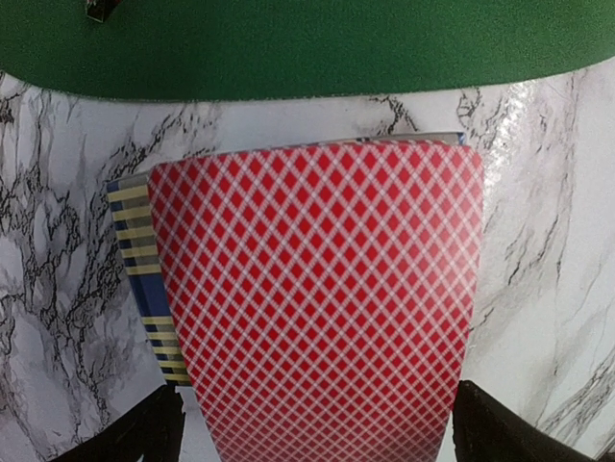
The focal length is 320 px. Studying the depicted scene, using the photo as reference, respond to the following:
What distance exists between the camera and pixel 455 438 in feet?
0.283

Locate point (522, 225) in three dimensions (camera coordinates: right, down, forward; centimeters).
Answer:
(6.8, -0.4, 9.1)

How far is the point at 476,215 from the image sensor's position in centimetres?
5.4

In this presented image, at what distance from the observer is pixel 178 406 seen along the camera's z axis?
91 mm

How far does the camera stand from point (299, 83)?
8.1 centimetres

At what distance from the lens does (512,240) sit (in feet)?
0.302

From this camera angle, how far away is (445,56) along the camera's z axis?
7.6 cm

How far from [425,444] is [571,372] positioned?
96 millimetres

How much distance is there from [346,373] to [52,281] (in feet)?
0.400

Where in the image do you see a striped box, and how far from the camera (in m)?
(135, 269), 0.077 m

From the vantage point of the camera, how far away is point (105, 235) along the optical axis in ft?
0.317

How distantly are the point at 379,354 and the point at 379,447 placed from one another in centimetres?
3.2

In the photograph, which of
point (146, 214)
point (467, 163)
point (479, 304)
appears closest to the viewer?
point (467, 163)

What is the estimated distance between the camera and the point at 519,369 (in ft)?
0.348

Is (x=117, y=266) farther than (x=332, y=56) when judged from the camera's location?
Yes

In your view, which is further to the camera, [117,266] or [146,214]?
[117,266]

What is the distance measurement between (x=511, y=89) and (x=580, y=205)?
0.049 m

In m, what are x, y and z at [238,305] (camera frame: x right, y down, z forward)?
(-0.014, 0.013, 0.061)
